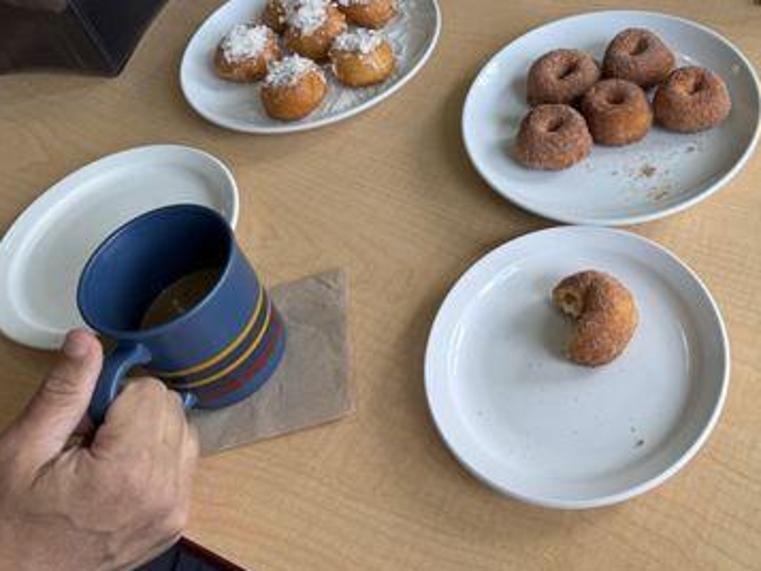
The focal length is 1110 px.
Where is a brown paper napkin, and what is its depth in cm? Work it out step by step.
Pixel: (297, 371)
Opposite edges: (207, 454), (346, 284)
Size in pixels = √((346 − 207)² + (454 − 284)²) = 220 px
Actual size ≈ 12.1 cm
Depth = focal length × actual size ÷ size in pixels = 1110 × 12.1 ÷ 220 = 61.0 cm
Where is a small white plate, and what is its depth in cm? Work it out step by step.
Pixel: (565, 399)
Opposite edges: (427, 380), (727, 365)
Size in pixels = √((727 − 427)² + (380 − 365)²) = 300 px
Actual size ≈ 16.0 cm
Depth = focal length × actual size ÷ size in pixels = 1110 × 16.0 ÷ 300 = 59.2 cm
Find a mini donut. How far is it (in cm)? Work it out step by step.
Pixel: (595, 316)
Opposite edges: (585, 271), (608, 363)
Size in pixels = √((608 − 585)² + (363 − 271)²) = 95 px
Actual size ≈ 5.1 cm
Depth = focal length × actual size ÷ size in pixels = 1110 × 5.1 ÷ 95 = 59.6 cm
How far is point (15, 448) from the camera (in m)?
0.546
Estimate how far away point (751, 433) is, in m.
0.566
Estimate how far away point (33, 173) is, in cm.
76.8
